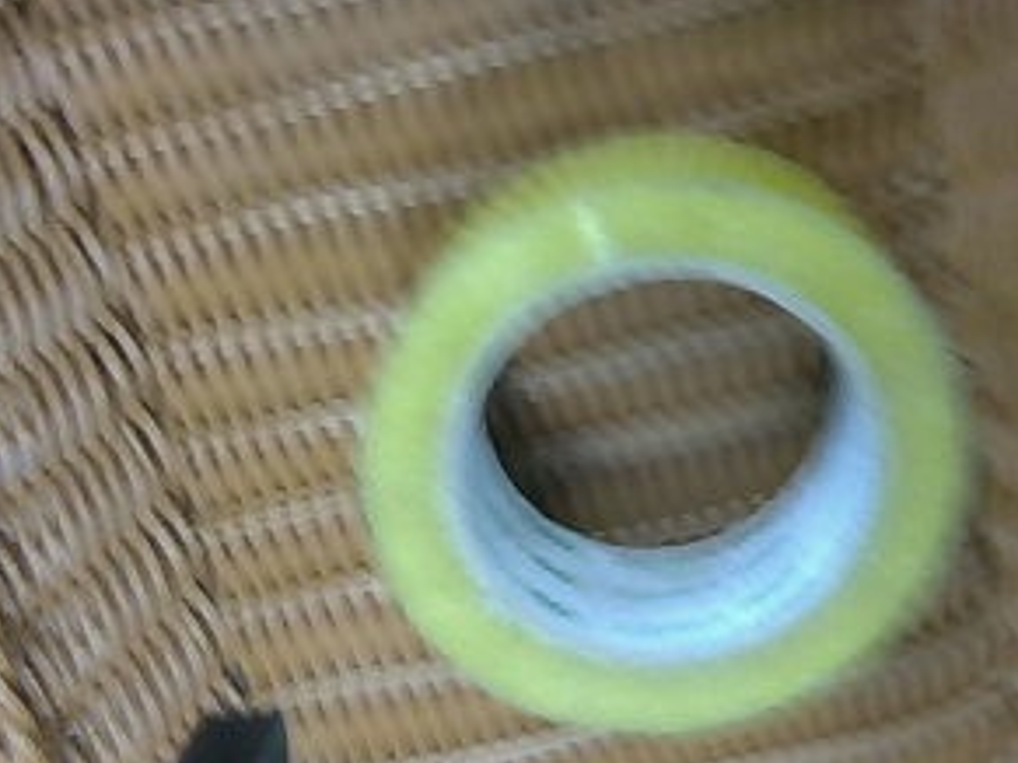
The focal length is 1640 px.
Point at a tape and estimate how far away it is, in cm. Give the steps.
Position in the image: (599, 635)
Edge pixels: (432, 638), (883, 255)
Size in the image = √((883 − 432)² + (638 − 255)²) = 592 px
True size ≈ 11.0 cm
Depth = focal length × true size ÷ size in the image = 1640 × 11.0 ÷ 592 = 30.5 cm
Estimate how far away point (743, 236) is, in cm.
28.4
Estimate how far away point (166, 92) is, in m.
0.319
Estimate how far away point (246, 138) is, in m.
0.322
